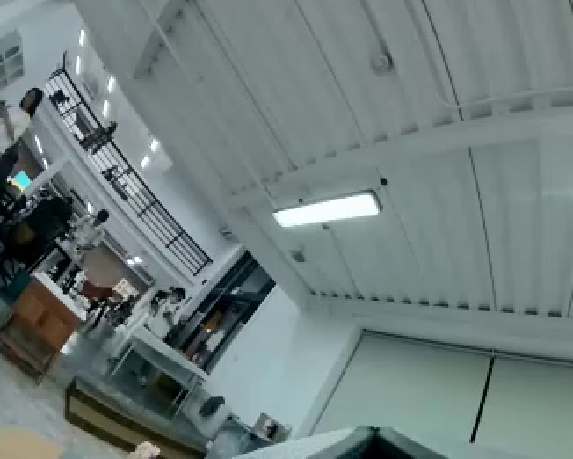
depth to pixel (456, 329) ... 2.25 m
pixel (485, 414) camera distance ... 1.54 m
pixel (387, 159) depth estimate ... 1.80 m
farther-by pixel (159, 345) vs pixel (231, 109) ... 0.82 m
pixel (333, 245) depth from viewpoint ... 2.98 m
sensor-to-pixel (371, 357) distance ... 2.89 m
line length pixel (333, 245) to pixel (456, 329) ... 1.67 m
